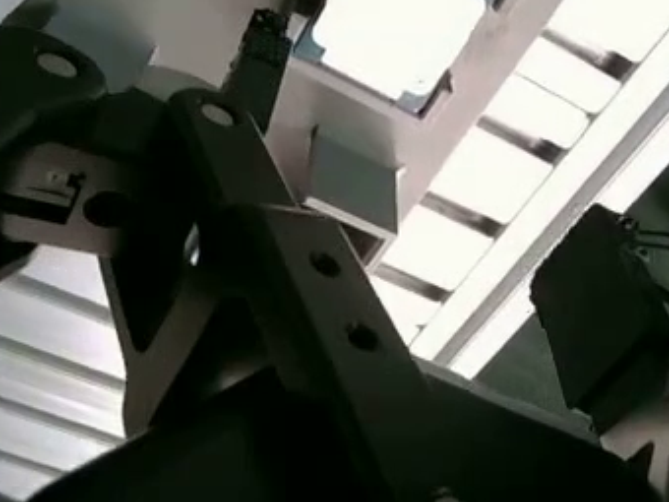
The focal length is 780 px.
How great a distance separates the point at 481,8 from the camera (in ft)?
0.750

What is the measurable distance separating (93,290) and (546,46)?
0.684 ft

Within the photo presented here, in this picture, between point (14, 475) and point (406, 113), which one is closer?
point (406, 113)

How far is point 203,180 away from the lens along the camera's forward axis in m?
0.097

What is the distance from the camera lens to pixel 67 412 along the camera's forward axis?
0.386 metres

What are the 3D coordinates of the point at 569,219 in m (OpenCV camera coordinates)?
(0.093, -0.013, 0.304)

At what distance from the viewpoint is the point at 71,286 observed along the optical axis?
0.335m

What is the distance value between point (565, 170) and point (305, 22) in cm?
11.6

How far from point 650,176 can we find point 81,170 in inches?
9.58

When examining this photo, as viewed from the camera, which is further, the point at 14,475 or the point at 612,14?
the point at 14,475

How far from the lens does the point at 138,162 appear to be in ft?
0.335

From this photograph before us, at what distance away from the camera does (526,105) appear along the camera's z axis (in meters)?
0.274

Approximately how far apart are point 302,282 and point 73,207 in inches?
1.43

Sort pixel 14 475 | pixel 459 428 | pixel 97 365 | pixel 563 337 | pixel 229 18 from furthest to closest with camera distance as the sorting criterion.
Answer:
pixel 14 475
pixel 97 365
pixel 229 18
pixel 563 337
pixel 459 428

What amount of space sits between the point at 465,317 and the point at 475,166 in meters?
0.077

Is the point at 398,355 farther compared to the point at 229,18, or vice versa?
the point at 229,18

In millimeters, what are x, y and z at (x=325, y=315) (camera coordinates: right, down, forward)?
(-1, 6, 79)

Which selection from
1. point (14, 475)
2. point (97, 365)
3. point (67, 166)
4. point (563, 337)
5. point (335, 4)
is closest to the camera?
point (67, 166)

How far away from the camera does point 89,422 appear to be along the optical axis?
391 millimetres

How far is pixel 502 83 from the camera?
0.260 meters

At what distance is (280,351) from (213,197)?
0.023 metres

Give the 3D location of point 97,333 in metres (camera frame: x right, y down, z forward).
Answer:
(-0.104, 0.036, 0.352)

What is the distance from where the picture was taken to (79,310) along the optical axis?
345 mm
